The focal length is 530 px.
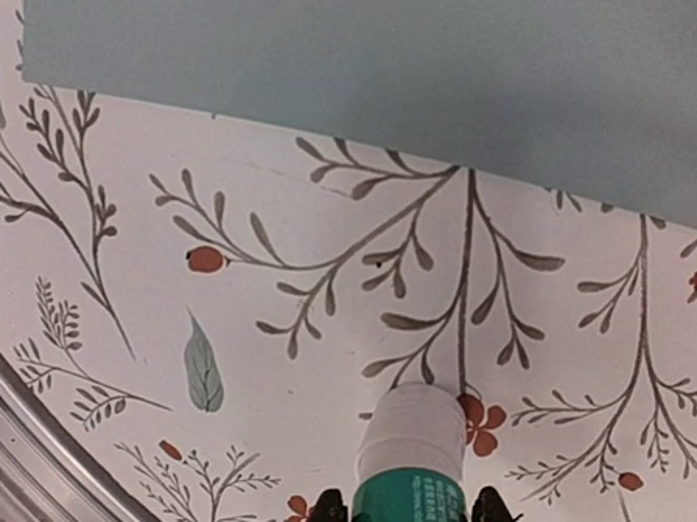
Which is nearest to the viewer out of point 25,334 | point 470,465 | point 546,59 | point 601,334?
point 546,59

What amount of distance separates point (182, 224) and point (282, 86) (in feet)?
0.14

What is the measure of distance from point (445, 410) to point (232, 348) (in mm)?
57

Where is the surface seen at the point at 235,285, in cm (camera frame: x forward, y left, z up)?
(12.9, 2.8, -0.6)

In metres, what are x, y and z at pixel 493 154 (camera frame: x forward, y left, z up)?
(0.102, -0.029, 0.021)

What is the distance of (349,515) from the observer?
0.09 metres

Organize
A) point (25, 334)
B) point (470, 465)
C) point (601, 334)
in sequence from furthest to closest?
point (25, 334) > point (470, 465) > point (601, 334)

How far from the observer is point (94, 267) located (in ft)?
0.46

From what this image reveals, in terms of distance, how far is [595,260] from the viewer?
0.10m

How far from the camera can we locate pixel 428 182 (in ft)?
0.36

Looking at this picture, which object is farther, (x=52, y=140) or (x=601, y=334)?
(x=52, y=140)

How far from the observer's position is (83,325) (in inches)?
5.88

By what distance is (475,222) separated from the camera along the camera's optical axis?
0.358ft

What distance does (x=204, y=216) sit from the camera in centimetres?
12.6

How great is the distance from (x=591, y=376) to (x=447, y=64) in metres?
0.08

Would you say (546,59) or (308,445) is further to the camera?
(308,445)

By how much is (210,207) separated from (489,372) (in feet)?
0.25

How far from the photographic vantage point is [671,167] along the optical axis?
0.300ft

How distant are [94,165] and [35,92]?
0.03m

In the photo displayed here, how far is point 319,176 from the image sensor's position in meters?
0.12

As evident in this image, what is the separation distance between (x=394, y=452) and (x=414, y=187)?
5.5cm

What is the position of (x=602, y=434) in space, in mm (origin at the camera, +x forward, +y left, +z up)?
(118, -63, -44)

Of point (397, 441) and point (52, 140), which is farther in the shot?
point (52, 140)
